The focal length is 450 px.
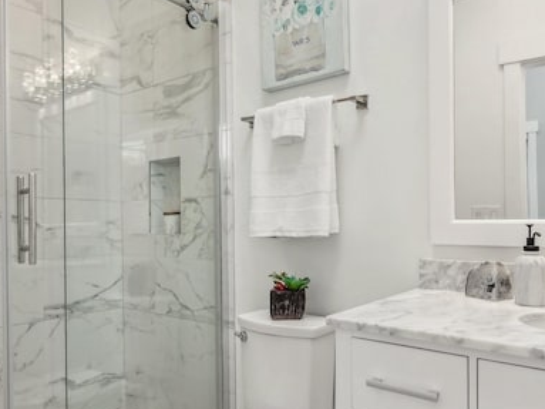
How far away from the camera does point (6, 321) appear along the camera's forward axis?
4.65ft

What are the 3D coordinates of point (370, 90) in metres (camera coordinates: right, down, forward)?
(0.34, -0.39, 1.54)

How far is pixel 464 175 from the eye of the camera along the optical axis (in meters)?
1.33

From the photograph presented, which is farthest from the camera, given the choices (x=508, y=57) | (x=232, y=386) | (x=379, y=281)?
(x=232, y=386)

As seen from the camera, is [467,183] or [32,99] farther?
[32,99]

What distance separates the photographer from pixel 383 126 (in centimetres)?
150

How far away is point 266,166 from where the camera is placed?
5.52 ft

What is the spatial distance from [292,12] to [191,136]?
0.63m

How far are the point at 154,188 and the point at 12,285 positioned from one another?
0.58 metres

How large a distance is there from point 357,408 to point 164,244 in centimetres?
109

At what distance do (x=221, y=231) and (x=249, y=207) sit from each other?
0.65 feet

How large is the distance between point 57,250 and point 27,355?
336 mm

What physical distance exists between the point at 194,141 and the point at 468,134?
1.09m

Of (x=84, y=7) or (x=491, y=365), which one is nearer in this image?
(x=491, y=365)

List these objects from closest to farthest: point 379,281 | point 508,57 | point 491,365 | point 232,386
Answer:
1. point 491,365
2. point 508,57
3. point 379,281
4. point 232,386

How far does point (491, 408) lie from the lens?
0.77 m

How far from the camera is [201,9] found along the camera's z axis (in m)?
1.96

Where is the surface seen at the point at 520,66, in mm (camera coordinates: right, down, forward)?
(720, -400, 1249)

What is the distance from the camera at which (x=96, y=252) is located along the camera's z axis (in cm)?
162

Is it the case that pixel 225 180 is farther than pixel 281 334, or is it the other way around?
pixel 225 180

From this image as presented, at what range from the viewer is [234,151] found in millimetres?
1970

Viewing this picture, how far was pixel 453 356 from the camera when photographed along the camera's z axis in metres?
0.83

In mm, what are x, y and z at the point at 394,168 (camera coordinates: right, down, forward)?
(414, -118, 1469)
